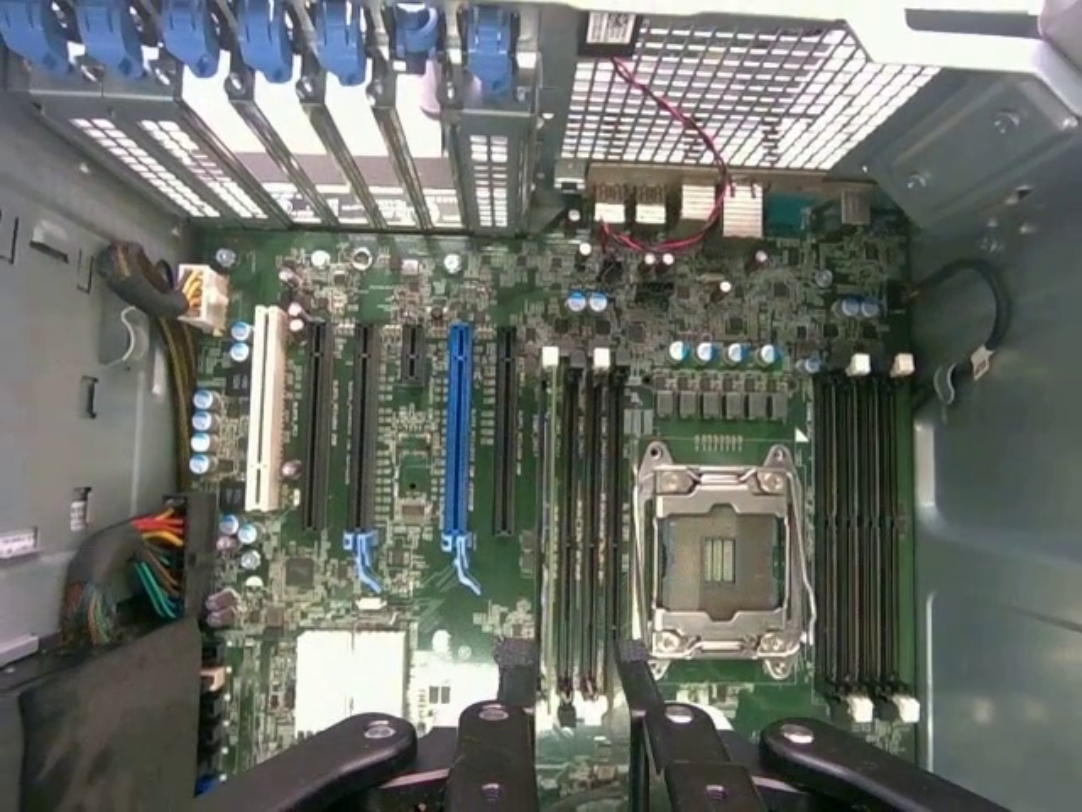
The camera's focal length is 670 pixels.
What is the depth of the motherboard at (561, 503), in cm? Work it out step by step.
Actual size ≈ 30.6 cm
Opposite edges: (222, 524), (910, 482)
Apparent size = √((910 − 222)² + (524 − 482)²) = 689 px
Distance = focal length × actual size ÷ apparent size = 670 × 30.6 ÷ 689 = 29.8 cm
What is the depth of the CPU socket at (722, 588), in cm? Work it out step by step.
Actual size ≈ 8.3 cm
Opposite edges: (720, 657), (726, 466)
Apparent size = √((726 − 720)² + (657 − 466)²) = 191 px
Distance = focal length × actual size ÷ apparent size = 670 × 8.3 ÷ 191 = 29.1 cm
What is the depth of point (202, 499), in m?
0.274
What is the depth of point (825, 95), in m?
0.217
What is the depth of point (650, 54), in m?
0.197
